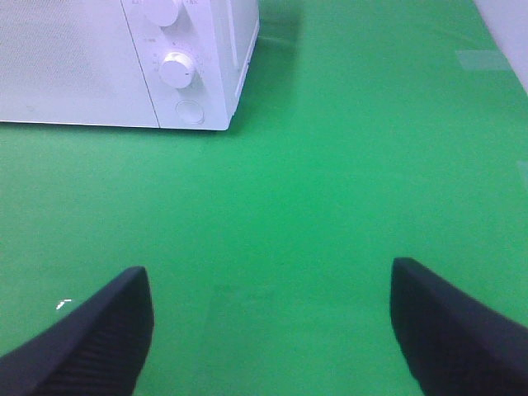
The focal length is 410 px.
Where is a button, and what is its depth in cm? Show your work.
Location: (190, 111)
Endpoints: (176, 112), (203, 112)
Size in pixels = 203 − 176 = 27 px
True size ≈ 3.4 cm
Distance from the camera = focal length × true size ÷ size in pixels = 410 × 3.4 ÷ 27 = 51.6 cm
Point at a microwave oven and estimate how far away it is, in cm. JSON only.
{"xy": [83, 67], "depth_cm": 48.8}
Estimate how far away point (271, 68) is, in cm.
65.9
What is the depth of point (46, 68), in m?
0.493
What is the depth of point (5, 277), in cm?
40.9
